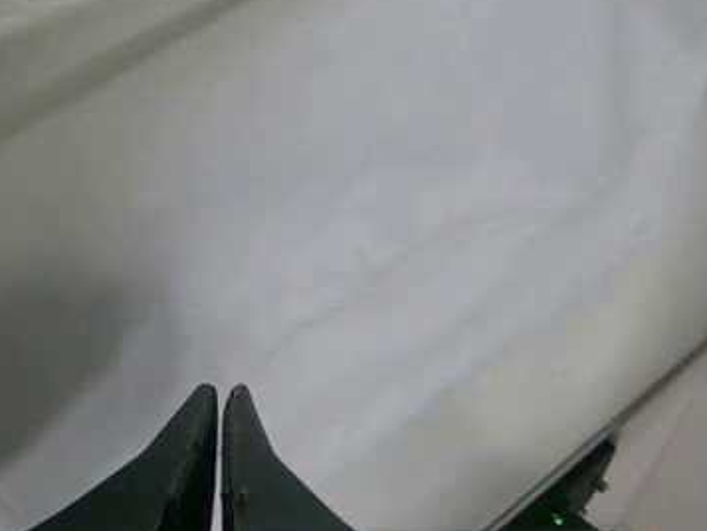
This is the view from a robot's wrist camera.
Estimate the camera's range to the point at (149, 119). Give it in cm.
approx. 15.2 cm
How far does the point at (101, 183) sit from the point at (527, 264) (cm)?
approx. 21.8 cm
Tell me if the point at (527, 264) is farther away than the point at (177, 367). Return a boolean.
true
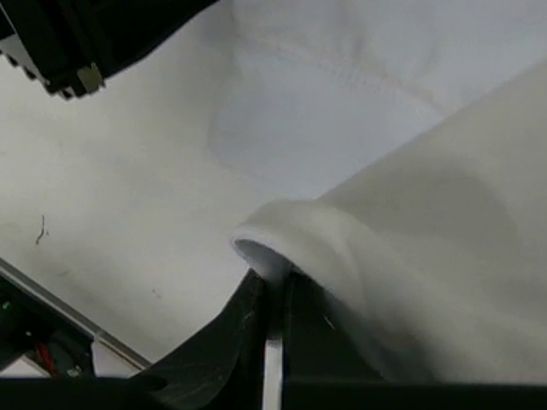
Estimate the camera's range to the point at (76, 229). Give it in cm.
approx. 42.5 cm
How far does the point at (63, 261) sit from the point at (372, 218) (cm)?
approx. 36.3 cm
Tell me if the point at (63, 261) is farther away than the point at (171, 217). Return a boolean.
true
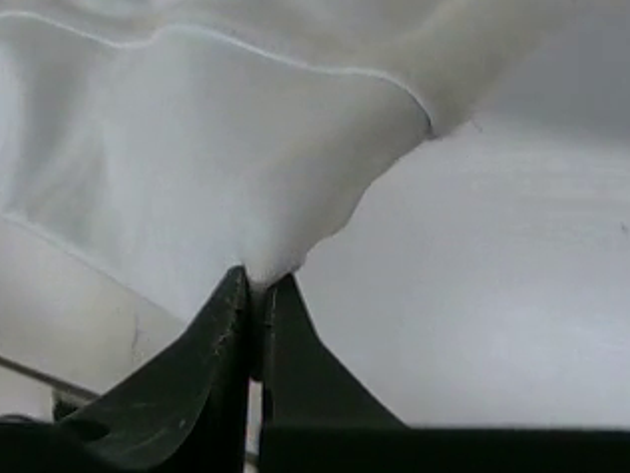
Estimate the camera's range to the point at (431, 300). Give it in cm.
approx. 46.3 cm
How far does the point at (325, 406) sit from the point at (431, 300) (cm)?
approx. 38.4 cm
Tell me if the point at (609, 148) is farther away than the point at (298, 216). Return a boolean.
true
